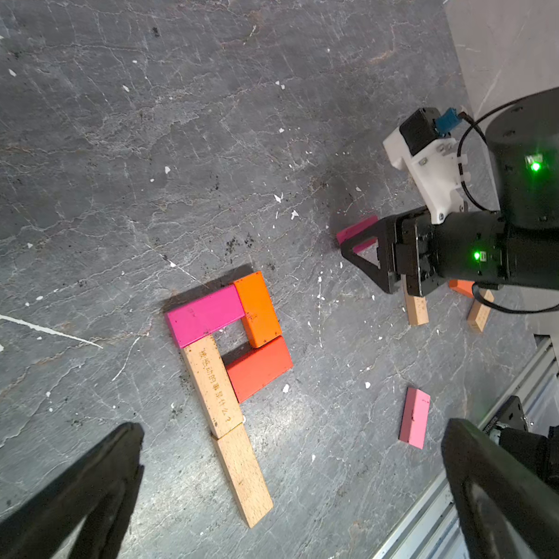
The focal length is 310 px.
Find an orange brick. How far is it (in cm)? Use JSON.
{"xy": [260, 321], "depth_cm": 28.5}
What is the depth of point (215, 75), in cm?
31.0
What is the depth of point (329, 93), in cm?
39.8
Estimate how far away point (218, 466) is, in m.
0.262
